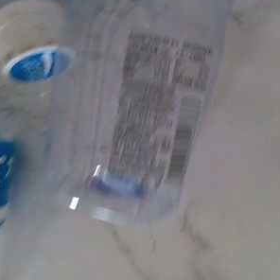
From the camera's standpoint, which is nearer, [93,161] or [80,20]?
[93,161]

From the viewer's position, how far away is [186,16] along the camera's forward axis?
0.149 metres

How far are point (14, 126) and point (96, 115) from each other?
2.14 inches

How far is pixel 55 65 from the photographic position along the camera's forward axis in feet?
0.482

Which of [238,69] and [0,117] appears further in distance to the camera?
[0,117]

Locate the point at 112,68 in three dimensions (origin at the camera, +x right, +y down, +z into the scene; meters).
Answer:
(-0.013, -0.032, 0.168)

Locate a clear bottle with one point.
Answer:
(144, 72)

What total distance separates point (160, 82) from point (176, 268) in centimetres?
8.6

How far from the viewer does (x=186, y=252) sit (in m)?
0.152

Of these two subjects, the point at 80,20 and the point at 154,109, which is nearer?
the point at 154,109

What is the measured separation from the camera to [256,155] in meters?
0.137

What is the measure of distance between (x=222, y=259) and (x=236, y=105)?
59 mm

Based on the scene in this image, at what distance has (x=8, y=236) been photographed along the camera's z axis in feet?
0.666

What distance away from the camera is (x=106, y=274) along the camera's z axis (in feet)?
0.561

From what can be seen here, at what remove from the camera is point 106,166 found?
11.1cm

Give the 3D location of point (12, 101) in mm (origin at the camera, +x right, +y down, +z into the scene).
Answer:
(-69, -21, 200)

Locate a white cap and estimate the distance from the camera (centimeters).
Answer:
(26, 29), 13.4 centimeters

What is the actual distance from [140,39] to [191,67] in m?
0.016

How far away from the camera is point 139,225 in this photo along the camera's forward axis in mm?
162
